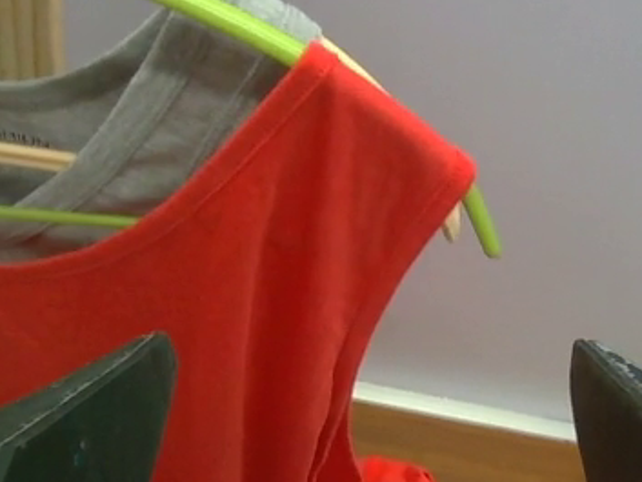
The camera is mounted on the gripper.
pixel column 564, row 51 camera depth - 19 in
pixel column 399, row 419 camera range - 28 in
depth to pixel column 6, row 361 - 13 in
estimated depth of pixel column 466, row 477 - 27 in
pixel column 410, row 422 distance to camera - 28 in
